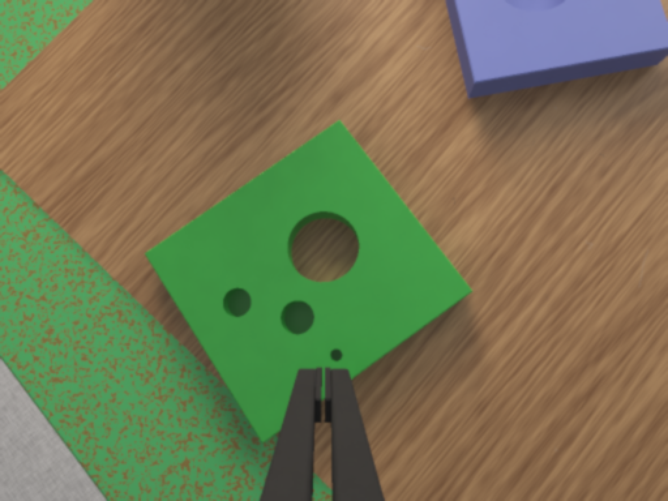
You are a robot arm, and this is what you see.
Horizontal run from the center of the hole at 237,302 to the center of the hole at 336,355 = 4.4 cm
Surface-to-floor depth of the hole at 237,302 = 0.8 cm
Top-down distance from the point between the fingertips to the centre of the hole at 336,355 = 0.5 cm
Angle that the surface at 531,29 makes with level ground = 0°
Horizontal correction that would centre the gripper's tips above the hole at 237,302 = 4.6 cm
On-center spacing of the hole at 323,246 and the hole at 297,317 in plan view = 3.0 cm
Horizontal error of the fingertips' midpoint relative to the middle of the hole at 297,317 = 2.4 cm
